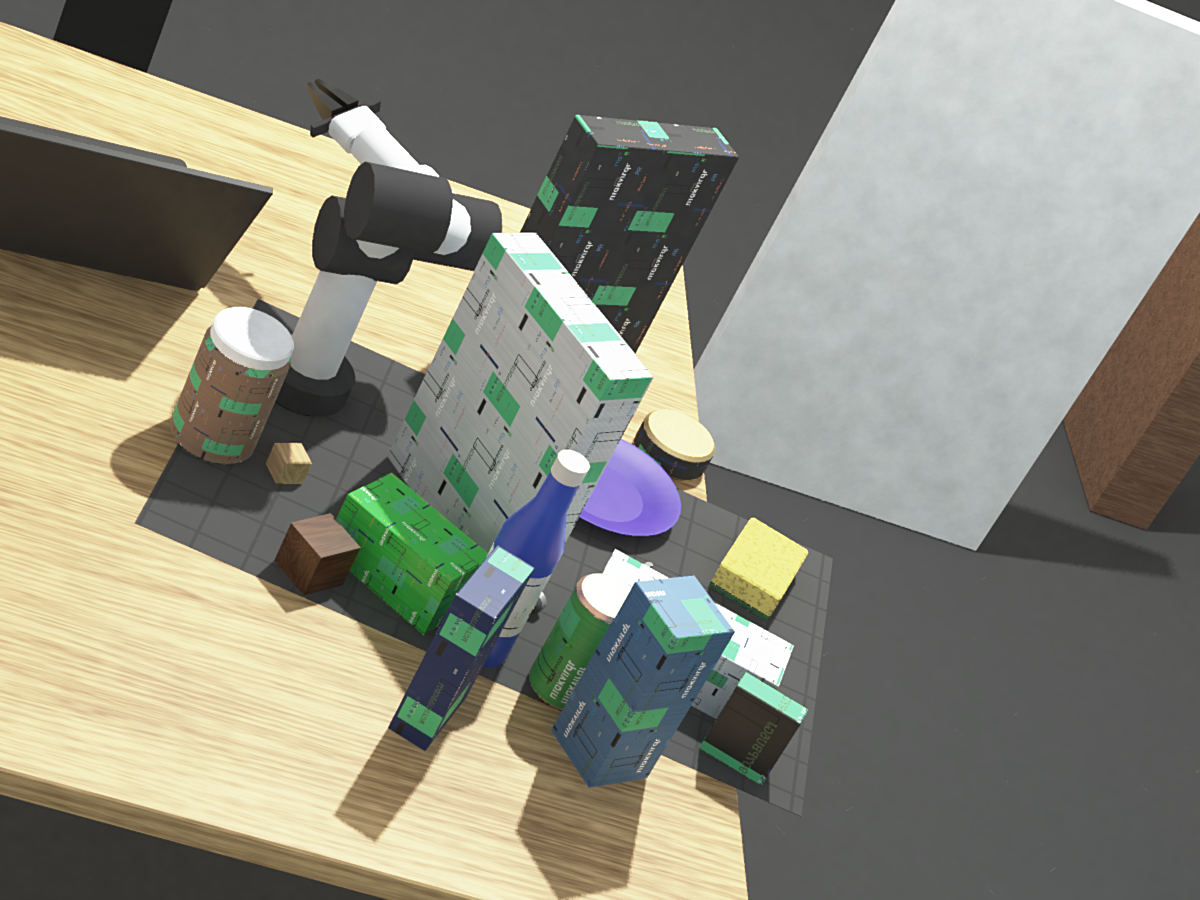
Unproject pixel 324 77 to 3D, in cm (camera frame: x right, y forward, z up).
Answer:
(-50.0, 450.5, 67.6)

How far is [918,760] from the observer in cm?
365.3

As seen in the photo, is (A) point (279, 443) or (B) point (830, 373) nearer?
(A) point (279, 443)

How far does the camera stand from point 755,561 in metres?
2.556

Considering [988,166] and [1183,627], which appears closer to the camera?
[988,166]

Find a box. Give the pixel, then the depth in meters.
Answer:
[753,728], 2.308 meters

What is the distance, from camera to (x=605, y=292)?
8.863 ft

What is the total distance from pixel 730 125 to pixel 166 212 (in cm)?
273.2

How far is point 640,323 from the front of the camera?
108.84 inches

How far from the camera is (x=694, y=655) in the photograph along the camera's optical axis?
2163mm

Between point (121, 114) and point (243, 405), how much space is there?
23.78 inches

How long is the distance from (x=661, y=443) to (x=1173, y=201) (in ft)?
4.658

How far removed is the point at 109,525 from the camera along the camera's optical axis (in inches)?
88.20

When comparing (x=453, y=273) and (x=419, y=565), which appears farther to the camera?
(x=453, y=273)

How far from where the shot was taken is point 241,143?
2842 mm

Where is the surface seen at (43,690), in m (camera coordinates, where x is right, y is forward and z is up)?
(-0.459, 2.048, -0.198)

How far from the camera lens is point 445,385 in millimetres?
2410

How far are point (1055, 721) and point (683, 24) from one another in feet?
6.715
